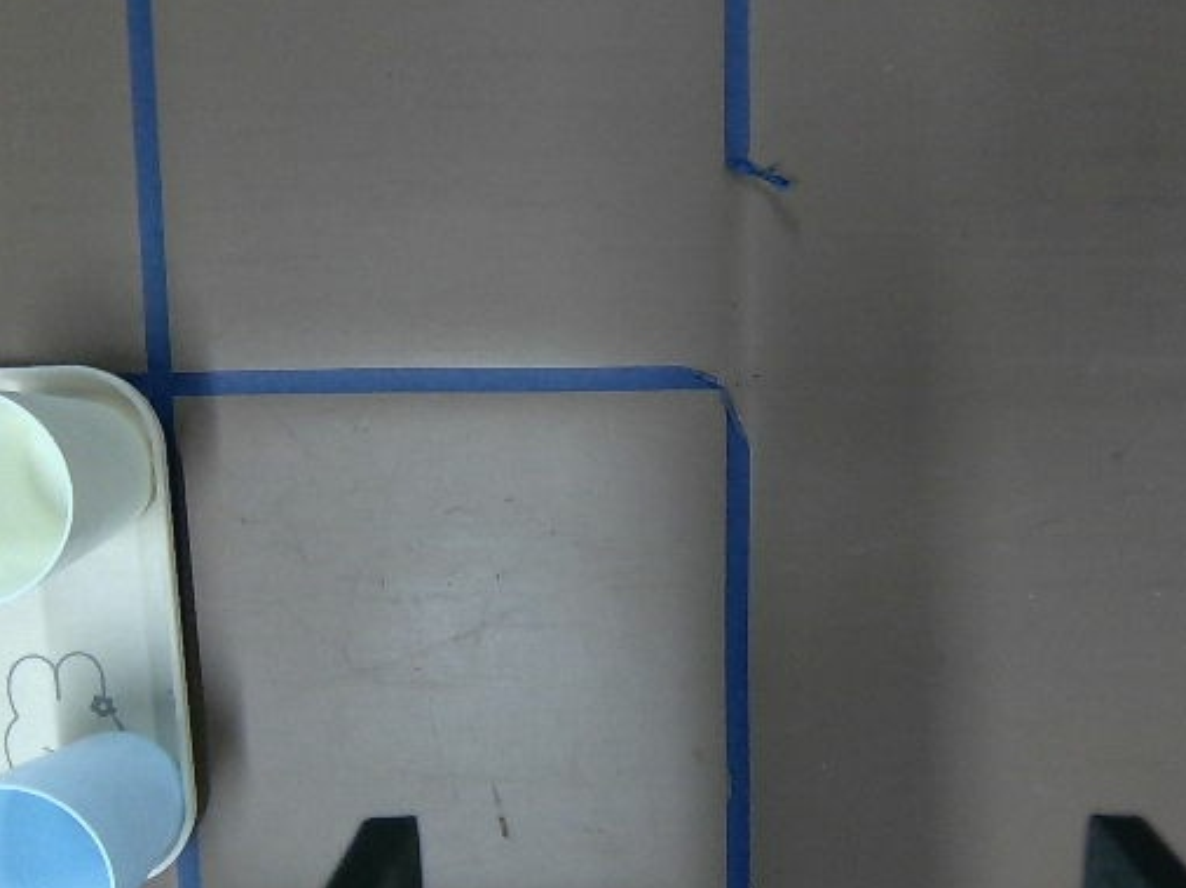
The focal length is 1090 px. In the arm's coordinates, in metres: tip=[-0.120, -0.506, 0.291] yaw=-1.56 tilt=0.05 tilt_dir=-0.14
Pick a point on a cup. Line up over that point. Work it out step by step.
Cup: at (41, 854)
Where the gripper would land: (708, 539)
Error right in the image ≈ -0.279 m
Error up in the image ≈ -0.123 m
Image right, in the arm's axes = (cos(yaw), sin(yaw)) = (cos(-1.56), sin(-1.56)) = (0.011, -1.000)
Image up, in the arm's axes = (-sin(yaw), cos(yaw)) = (1.000, 0.011)
Move = error right × image right + error up × image up = -0.279 × (0.011, -1.000) + (-0.123) × (1.000, 0.011) = (-0.126, 0.278) m
New position = tip + move = (-0.120, -0.506) + (-0.126, 0.278) = (-0.246, -0.228) m
Distance to move = √((-0.126)² + 0.278²) = 0.305 m
Lined up already (within 0.02 m)? 0.305 ≥ 0.02, so no
